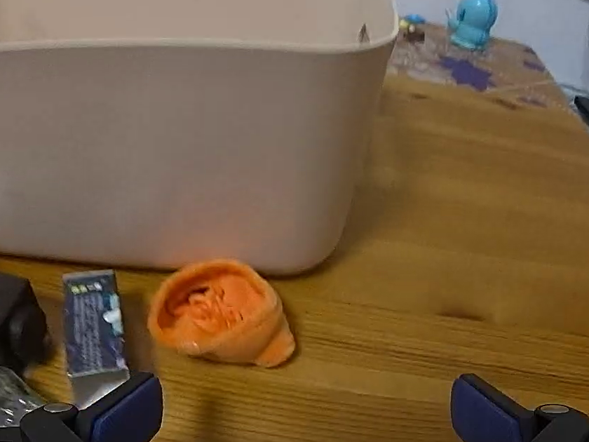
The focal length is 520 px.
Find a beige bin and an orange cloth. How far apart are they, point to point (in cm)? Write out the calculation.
Beige bin: pixel (143, 104), depth ≈ 16.4 cm
Orange cloth: pixel (213, 310), depth ≈ 21.3 cm
Offset in the image plane ≈ 7.5 cm
Depth offset = 21.3 − 16.4 = 4.9 cm
Distance = √(offset in the image plane² + depth offset²) = √(7.5² + 4.9²) = 9.0 cm
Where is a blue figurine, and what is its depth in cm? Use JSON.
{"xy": [475, 18], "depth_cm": 50.1}
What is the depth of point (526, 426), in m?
0.098
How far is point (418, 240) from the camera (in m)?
0.279
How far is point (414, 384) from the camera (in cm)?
21.1
